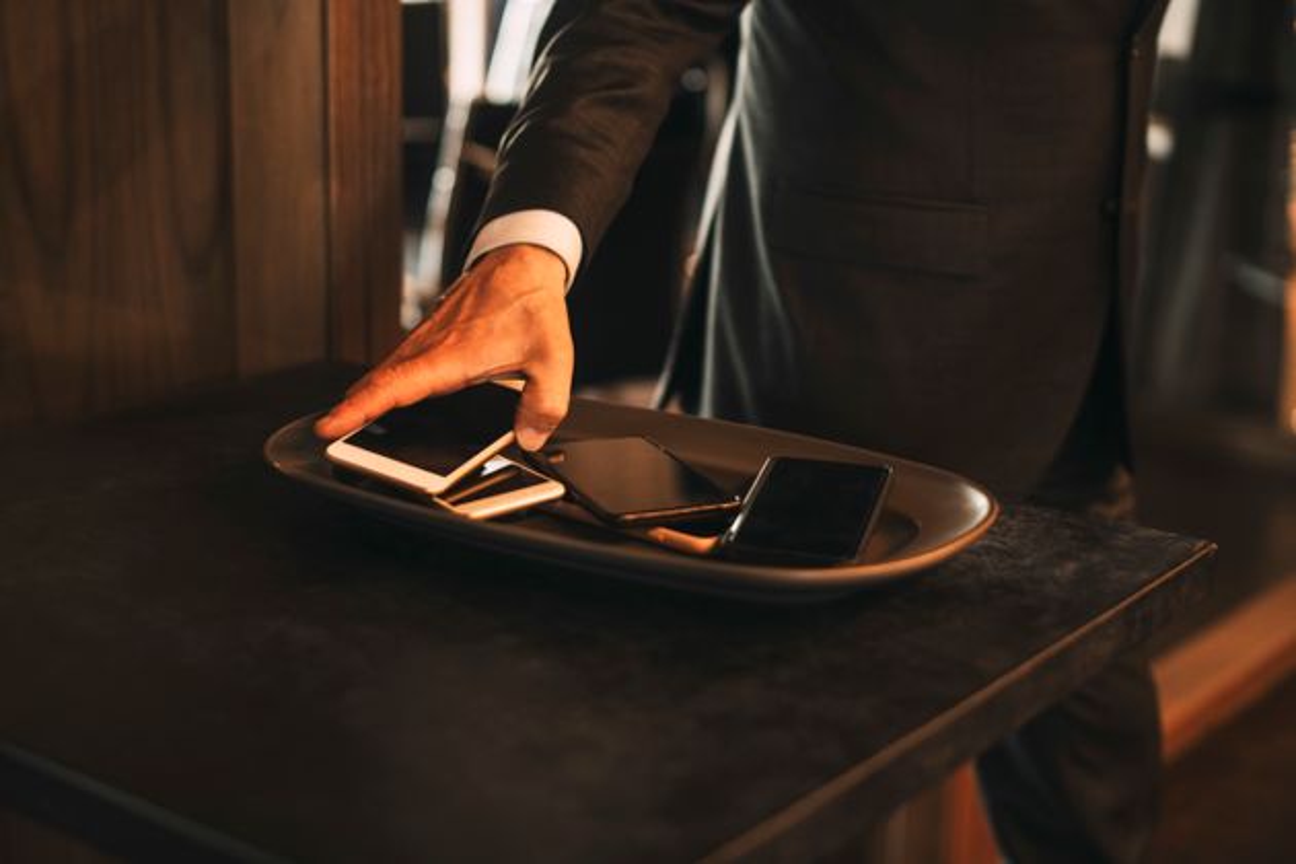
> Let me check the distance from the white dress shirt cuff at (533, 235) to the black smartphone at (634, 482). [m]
0.309 m.
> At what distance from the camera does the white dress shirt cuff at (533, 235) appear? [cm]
171.8 cm.
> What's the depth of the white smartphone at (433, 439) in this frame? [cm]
150.3 cm.
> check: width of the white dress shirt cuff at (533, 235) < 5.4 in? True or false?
True.
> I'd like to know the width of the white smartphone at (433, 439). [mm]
56 mm.
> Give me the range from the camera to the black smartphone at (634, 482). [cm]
147.1 cm.
